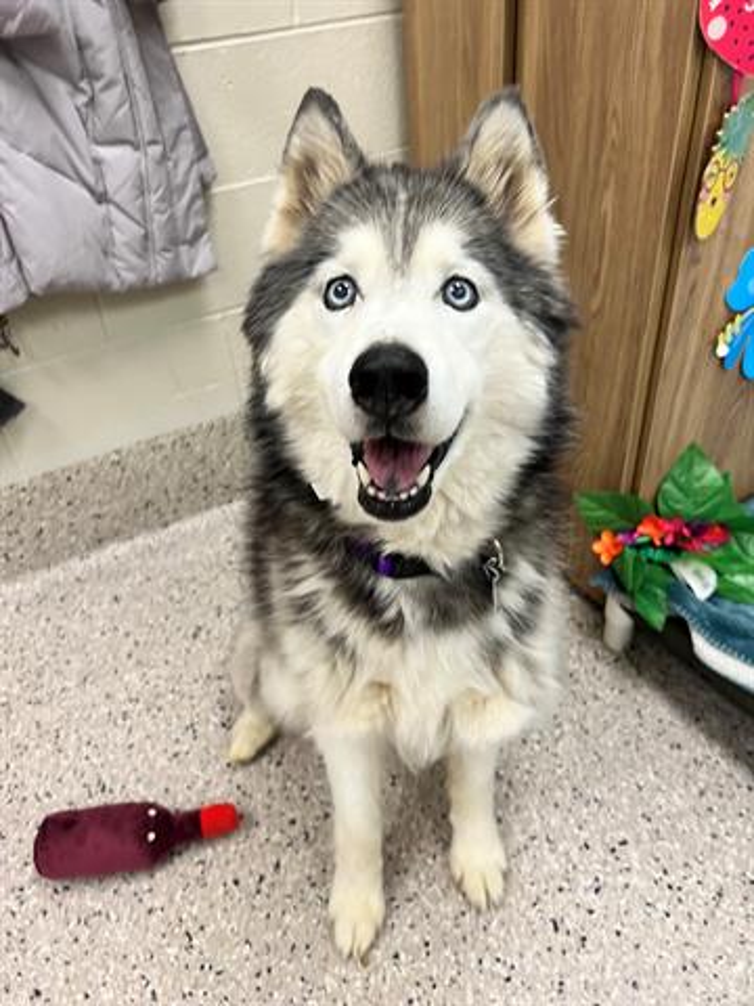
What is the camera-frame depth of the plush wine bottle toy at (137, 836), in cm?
133.9
